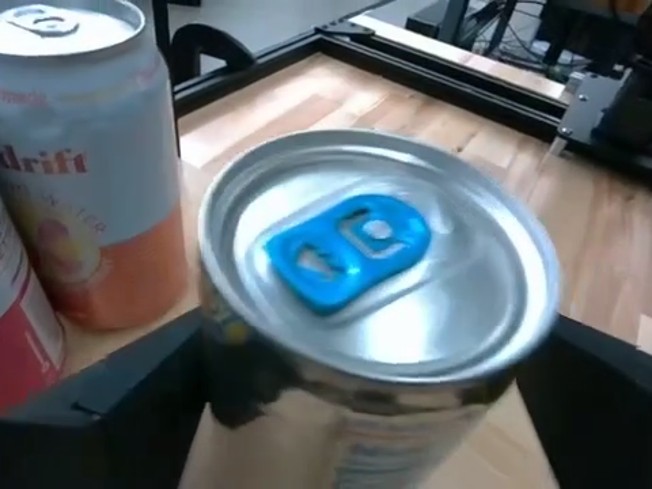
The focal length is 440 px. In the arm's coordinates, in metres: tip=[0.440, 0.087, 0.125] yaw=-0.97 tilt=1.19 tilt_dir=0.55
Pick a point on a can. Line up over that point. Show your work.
Can: pixel (381, 273)
Spot straight below the gripper: (353, 324)
Error right in the image: about -0.002 m
Error up in the image: about -0.014 m (measured in the arm's xy plane; from this camera angle, the point appears above the landing spot)
Image right, in the arm's axes = (cos(yaw), sin(yaw)) = (cos(-0.97), sin(-0.97)) = (0.565, -0.825)
Image up, in the arm's axes = (-sin(yaw), cos(yaw)) = (0.825, 0.565)
Move = error right * image right + error up * image up = -0.002 * (0.565, -0.825) + (-0.014) * (0.825, 0.565) = (-0.013, -0.006) m
Target = tip + move = (0.440, 0.087) + (-0.013, -0.006) = (0.427, 0.081) m
Length of the move = sqrt((-0.013)^2 + (-0.006)^2) = 0.014 m
Lined up to begin with (within 0.02 m)? 0.014 < 0.02, so yes
